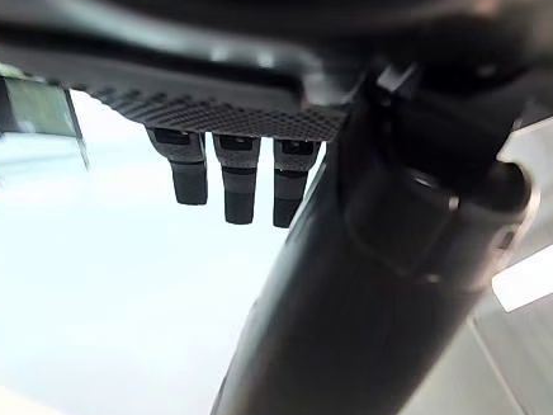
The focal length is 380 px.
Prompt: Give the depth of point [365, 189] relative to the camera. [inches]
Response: Close to 2.2 in.

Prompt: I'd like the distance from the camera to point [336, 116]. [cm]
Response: 6.9 cm.

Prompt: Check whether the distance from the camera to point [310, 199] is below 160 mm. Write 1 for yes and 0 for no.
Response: 1

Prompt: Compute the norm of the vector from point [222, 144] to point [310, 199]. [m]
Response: Straight line: 0.072 m.

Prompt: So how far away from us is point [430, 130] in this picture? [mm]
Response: 55 mm, roughly.

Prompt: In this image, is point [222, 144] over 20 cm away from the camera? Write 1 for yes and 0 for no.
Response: 0

